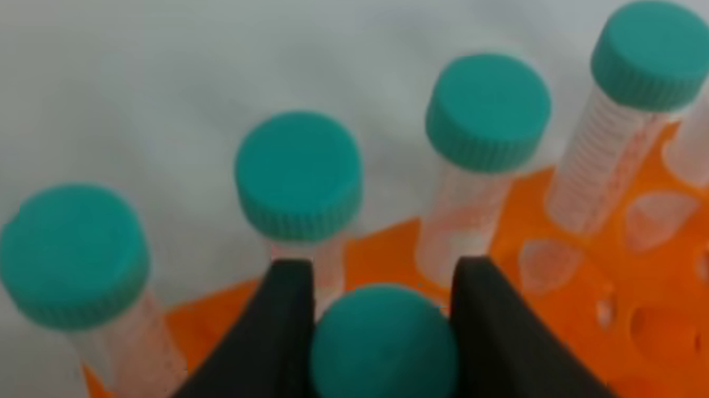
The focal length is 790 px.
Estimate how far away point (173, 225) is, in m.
0.269
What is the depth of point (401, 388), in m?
0.097
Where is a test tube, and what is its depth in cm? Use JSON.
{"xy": [384, 358], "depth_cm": 10.0}
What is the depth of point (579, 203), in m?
0.194
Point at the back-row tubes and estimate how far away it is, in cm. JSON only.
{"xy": [488, 110], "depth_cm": 14.2}
